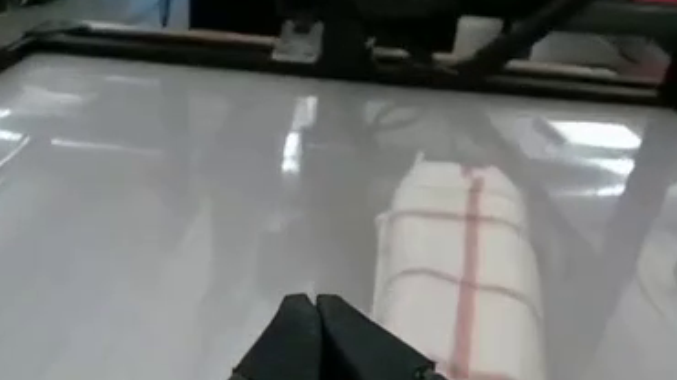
When you look at this photo, can you tell me which of the two, the surface at (247, 64) or the surface at (107, 253), is positioned farther away from the camera that took it? Answer in JSON.
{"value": "surface at (247, 64)"}

Out of the surface at (635, 211) and the surface at (324, 128), which is closer in? Answer in JSON.
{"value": "surface at (635, 211)"}

camera to the surface at (198, 110) distance pls
[centimeters] Answer in JSON.
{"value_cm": 57.6}

Camera distance of the surface at (562, 170)? [centimeters] Answer in JSON.
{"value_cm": 53.3}

I'd like the distance from the camera to the surface at (70, 116). [centimeters] Answer in JSON.
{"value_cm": 53.3}

need distance the surface at (562, 170) to the surface at (247, 64)
[centimeters] Answer in JSON.
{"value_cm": 37.6}

